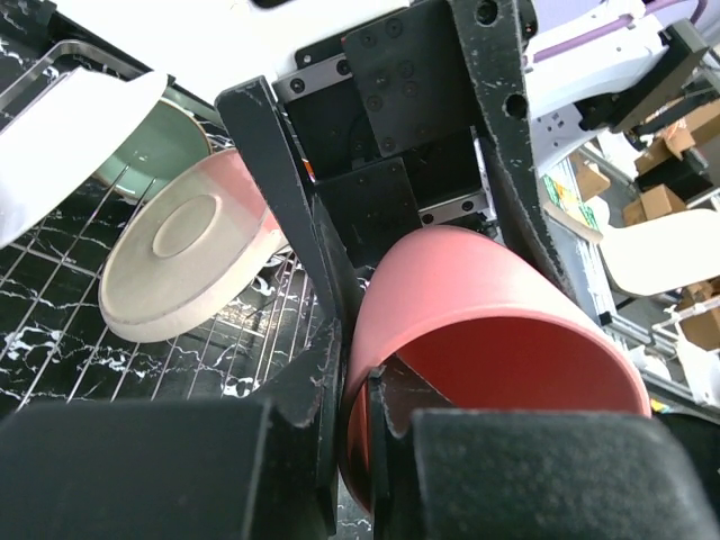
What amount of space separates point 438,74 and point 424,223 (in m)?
0.062

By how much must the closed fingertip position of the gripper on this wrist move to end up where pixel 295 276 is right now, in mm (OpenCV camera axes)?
(-84, -17, 423)

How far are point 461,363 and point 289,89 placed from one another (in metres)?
0.124

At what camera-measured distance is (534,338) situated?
14.5 centimetres

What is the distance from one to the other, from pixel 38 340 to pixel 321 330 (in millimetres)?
378

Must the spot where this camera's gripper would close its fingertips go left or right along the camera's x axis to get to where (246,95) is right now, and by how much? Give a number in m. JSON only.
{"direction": "left", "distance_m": 0.039}

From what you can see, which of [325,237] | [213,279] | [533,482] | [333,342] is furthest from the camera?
[213,279]

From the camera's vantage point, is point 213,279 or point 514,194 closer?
point 514,194

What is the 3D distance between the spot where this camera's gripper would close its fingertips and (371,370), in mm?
51

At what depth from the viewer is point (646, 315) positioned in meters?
2.911

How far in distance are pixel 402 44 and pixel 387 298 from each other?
0.312 feet

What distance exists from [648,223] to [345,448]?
8.372 ft

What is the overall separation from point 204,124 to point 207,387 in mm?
369

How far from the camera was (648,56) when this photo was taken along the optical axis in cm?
55.7

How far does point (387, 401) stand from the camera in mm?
81

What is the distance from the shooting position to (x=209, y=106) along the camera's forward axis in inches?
23.66

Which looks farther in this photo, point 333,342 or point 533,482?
point 333,342

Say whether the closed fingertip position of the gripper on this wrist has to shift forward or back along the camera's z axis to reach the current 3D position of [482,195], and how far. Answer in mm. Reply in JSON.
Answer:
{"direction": "forward", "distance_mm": 38}

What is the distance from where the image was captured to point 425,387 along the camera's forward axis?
90mm

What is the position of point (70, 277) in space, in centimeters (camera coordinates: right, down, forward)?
(-28.6, 0.3, 42.6)

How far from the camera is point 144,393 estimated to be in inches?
16.31

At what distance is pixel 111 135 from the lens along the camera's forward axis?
0.296 meters

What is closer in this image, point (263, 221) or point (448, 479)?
point (448, 479)

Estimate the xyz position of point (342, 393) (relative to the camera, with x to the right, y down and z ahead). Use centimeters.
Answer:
(-0.5, 2.9, 10.5)

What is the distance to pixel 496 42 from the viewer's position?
14.3cm

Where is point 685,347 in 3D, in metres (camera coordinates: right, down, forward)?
(0.777, 0.175, 1.040)

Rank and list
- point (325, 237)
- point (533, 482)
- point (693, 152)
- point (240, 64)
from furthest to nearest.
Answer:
1. point (693, 152)
2. point (240, 64)
3. point (325, 237)
4. point (533, 482)
